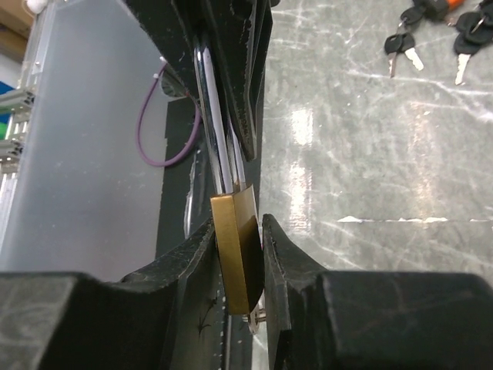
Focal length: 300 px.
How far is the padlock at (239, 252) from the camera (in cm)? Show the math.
Real size ≈ 4.7 cm
Edges: (231, 193), (248, 313)
Size in the image = √((248 − 231)² + (313 − 193)²) = 121 px
Depth = focal length × real size / size in the image = 300 × 4.7 / 121 = 11.7 cm
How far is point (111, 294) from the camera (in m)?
0.043
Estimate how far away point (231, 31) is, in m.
0.113
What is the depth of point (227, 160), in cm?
11.8
